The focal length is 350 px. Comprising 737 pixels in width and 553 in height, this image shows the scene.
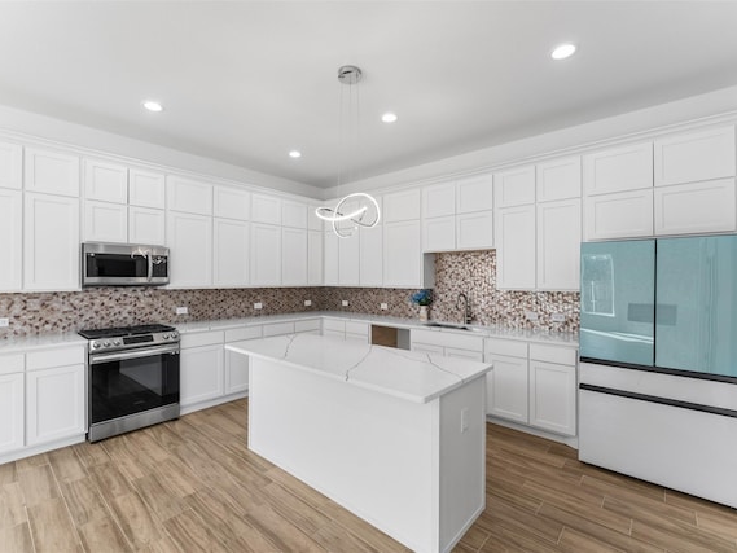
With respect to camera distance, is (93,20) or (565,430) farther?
(565,430)

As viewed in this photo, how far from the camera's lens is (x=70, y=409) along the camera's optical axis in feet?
9.94

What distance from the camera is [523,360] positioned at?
343cm

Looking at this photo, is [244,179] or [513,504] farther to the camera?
[244,179]

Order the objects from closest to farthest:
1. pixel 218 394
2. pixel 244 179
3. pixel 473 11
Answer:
pixel 473 11, pixel 218 394, pixel 244 179

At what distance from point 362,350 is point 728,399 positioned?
2.47m

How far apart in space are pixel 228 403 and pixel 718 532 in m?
4.33

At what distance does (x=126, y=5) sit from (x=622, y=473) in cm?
461

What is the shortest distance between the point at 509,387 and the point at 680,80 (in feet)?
9.67

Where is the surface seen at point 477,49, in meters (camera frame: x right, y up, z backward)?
(0.74, 1.56, -2.43)

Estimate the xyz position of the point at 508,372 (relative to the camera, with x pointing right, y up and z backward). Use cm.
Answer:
(139, -96, -353)

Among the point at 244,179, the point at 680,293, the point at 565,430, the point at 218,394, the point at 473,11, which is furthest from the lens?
the point at 244,179

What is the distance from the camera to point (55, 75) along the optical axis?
266 centimetres

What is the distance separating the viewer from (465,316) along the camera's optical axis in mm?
4374

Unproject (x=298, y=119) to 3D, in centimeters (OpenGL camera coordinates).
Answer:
(-71, 158, -350)

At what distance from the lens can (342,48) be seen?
239 centimetres

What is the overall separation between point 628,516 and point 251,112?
4.32 metres

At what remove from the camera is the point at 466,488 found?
2166 millimetres

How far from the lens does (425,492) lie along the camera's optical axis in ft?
6.43

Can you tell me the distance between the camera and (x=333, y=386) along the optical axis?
2475 millimetres

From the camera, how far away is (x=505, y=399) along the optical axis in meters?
3.57

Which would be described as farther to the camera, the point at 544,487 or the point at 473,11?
the point at 544,487

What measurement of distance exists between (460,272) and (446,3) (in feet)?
9.95
